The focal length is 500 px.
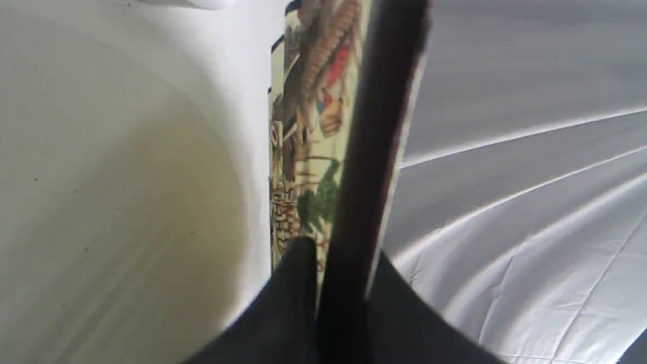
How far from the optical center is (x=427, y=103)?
128.8cm

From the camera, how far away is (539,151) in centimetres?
130.1

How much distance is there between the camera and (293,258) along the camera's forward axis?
10.4cm

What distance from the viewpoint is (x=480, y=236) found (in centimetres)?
165.7

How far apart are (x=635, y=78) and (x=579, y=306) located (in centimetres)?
93.3

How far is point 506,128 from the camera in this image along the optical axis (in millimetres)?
1263

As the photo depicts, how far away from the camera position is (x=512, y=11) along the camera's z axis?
1.12 m

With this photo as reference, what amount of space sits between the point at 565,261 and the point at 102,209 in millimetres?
1672

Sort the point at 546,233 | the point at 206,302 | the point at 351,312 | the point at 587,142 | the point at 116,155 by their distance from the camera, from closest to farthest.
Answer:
the point at 351,312 < the point at 116,155 < the point at 206,302 < the point at 587,142 < the point at 546,233

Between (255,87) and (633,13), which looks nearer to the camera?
(255,87)

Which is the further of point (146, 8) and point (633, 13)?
point (633, 13)

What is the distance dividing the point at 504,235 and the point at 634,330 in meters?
0.62

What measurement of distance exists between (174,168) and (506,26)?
1.04 metres

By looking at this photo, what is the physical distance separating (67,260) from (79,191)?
3.3cm

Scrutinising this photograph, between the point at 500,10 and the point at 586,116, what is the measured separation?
1.089 feet

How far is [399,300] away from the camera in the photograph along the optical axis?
0.286ft

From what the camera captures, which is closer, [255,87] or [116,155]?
[116,155]

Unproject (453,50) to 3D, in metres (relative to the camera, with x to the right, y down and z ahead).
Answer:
(0.316, -0.320, 1.196)

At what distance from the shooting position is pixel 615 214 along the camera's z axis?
1452mm

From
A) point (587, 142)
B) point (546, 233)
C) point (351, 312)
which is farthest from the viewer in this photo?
point (546, 233)

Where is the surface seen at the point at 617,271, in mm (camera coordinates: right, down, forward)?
(936, 282, 1613)

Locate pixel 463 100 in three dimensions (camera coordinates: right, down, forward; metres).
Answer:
(0.355, -0.208, 1.256)

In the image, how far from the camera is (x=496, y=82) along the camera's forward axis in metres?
1.21
